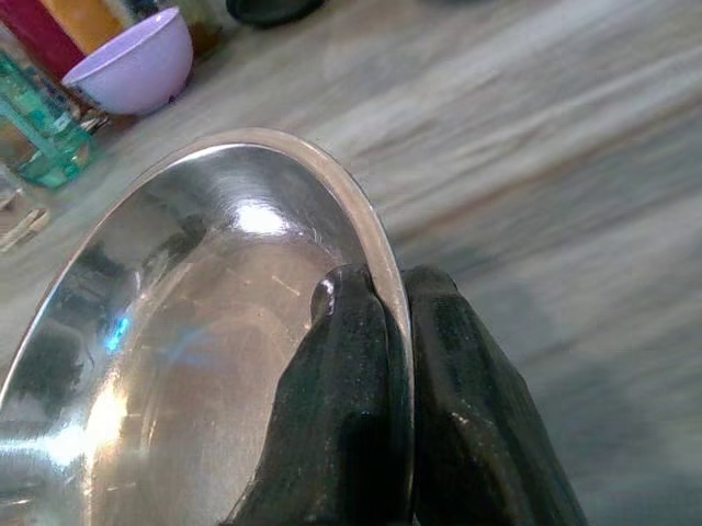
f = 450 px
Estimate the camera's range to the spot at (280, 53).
333 mm
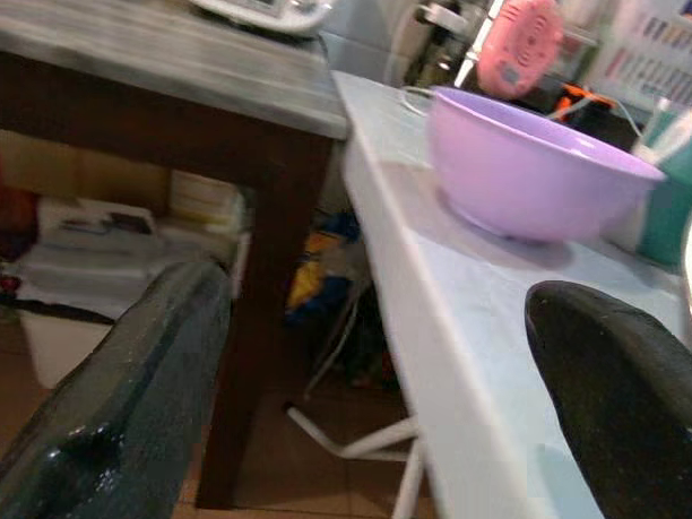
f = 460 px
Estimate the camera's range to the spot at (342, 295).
871 mm
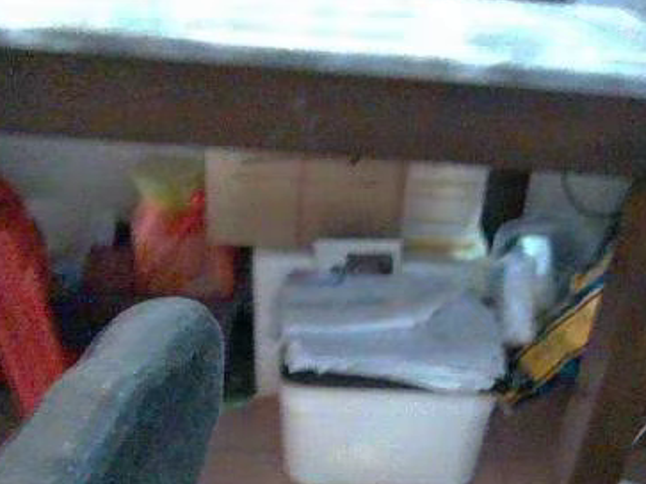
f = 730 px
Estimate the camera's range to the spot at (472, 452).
1023 mm
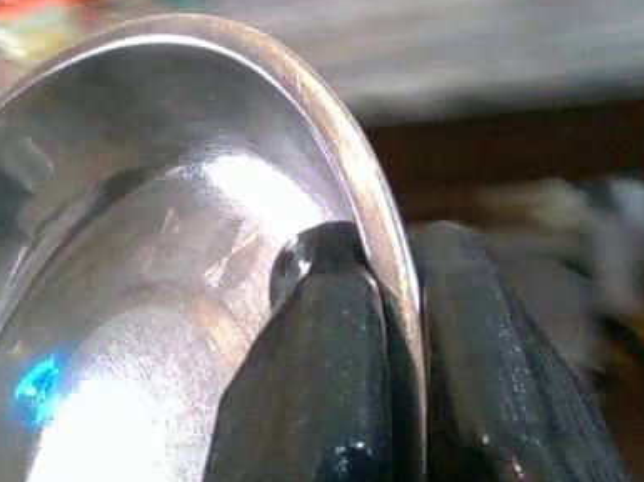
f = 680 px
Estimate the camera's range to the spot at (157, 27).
131 mm
